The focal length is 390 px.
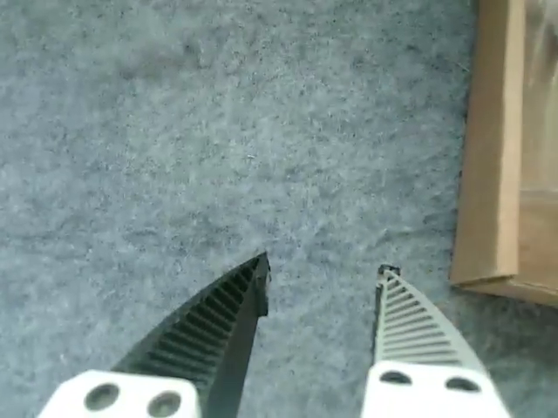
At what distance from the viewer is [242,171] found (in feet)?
0.550

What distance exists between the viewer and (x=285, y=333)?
149 mm

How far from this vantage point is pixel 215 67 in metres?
0.182

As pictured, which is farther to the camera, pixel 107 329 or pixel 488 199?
pixel 107 329

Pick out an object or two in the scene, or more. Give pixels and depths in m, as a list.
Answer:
- box wall (493, 148): 0.133 m

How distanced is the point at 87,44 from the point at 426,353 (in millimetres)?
199

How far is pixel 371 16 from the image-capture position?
180 millimetres

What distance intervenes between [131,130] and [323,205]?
0.306 feet

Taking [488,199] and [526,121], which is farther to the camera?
[526,121]

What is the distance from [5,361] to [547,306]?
20.9 centimetres

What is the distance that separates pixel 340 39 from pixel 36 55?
149mm

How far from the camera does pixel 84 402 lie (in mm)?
71

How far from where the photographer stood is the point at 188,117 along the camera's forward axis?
17.7cm

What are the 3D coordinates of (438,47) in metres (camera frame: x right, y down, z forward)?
(0.070, -0.070, 0.172)

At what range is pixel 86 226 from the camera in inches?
6.67

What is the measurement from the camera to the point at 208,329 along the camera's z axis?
96mm

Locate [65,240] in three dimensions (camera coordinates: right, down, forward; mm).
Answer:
(-91, 14, 169)

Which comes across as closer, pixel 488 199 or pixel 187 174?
pixel 488 199
